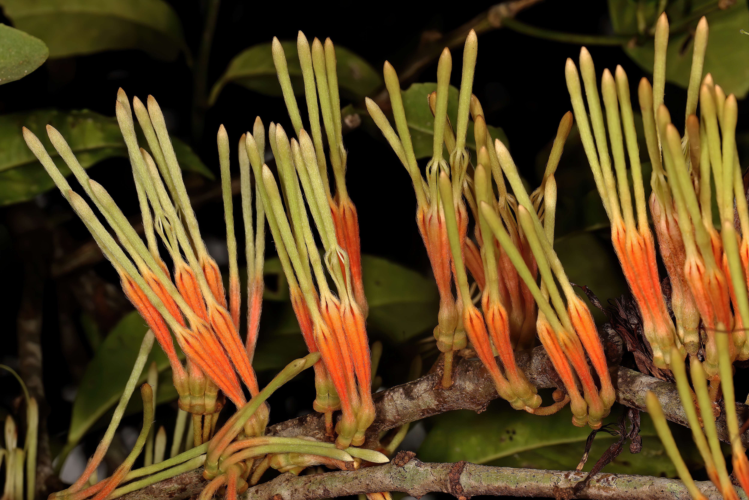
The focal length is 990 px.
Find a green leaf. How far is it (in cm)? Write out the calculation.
Location: (542, 441)
Edge pixels: (427, 435), (695, 455)
Apparent size = √((695 − 427)² + (455 − 435)²) = 269 px
Real size ≈ 3.5 cm
Distance = focal length × real size / apparent size = 990 × 3.5 / 269 = 12.9 cm
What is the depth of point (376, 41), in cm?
17.3
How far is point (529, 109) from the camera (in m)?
0.16
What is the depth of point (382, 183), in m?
0.16
